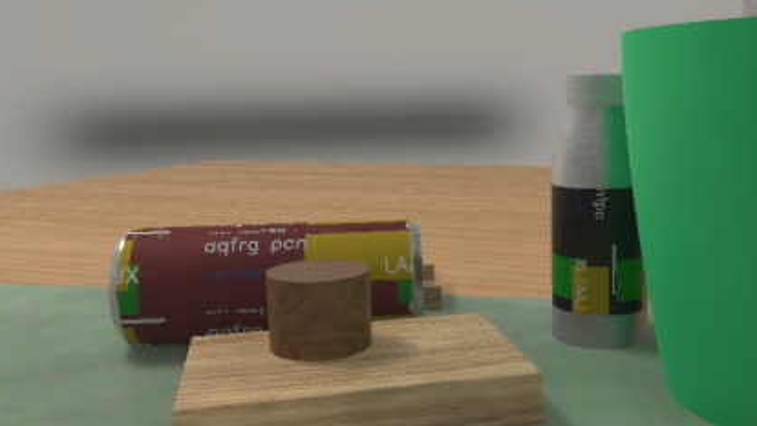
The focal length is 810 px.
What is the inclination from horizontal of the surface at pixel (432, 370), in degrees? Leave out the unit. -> 0
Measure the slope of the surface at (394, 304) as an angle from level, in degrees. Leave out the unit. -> 75
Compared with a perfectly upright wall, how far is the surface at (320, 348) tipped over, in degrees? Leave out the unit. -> 0
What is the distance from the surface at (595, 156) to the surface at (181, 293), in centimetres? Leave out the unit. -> 18.4
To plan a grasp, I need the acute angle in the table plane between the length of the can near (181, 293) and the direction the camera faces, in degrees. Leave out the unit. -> 90
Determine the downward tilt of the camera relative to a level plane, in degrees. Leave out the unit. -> 9
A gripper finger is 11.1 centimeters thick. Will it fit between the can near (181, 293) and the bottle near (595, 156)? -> no
